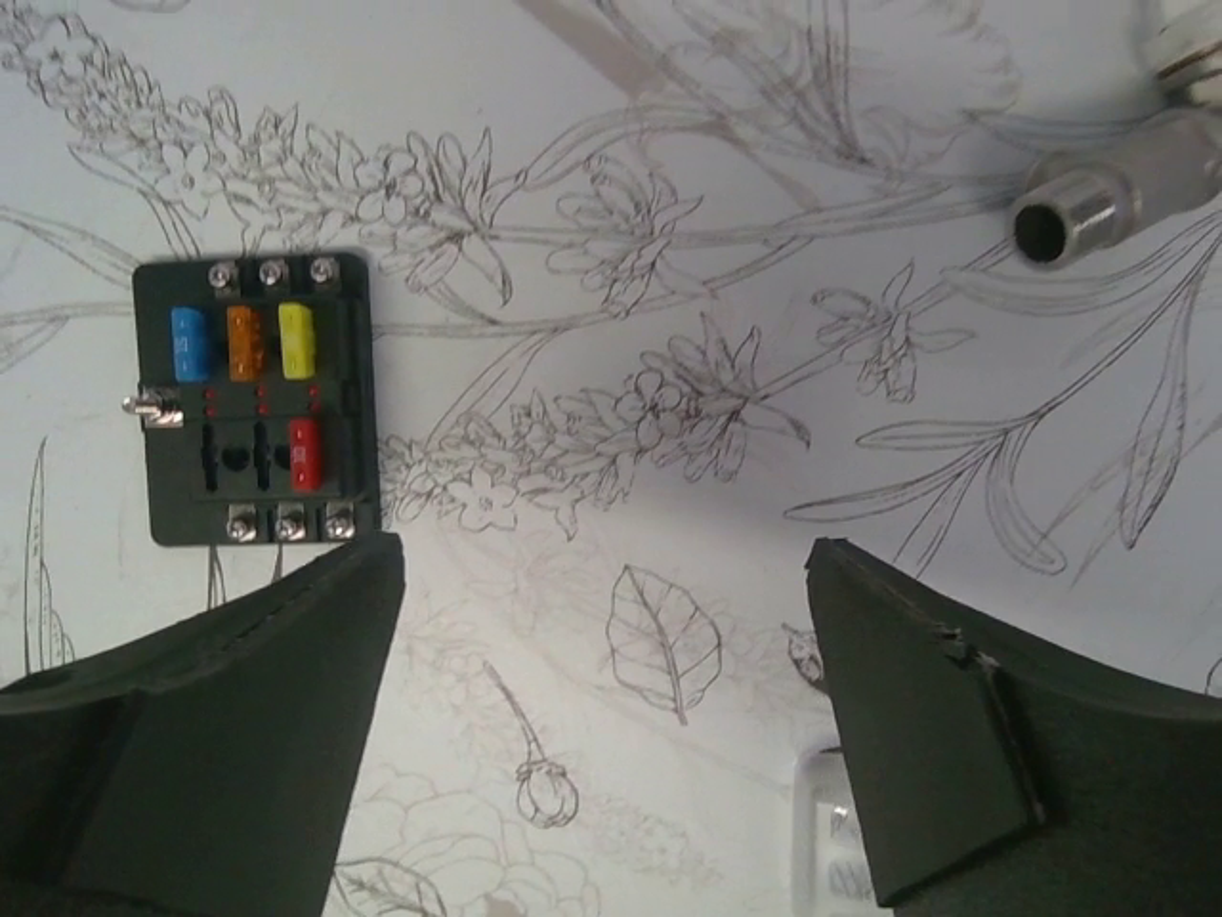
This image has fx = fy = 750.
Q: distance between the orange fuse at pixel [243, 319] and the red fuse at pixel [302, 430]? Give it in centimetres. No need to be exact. It comes to 3 cm.
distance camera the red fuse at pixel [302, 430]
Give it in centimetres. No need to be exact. 20 cm.
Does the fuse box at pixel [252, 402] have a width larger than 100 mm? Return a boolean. False
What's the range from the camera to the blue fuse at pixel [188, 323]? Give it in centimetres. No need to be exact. 20 cm from the camera.
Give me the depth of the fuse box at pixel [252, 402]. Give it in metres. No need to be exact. Roughly 0.21 m.
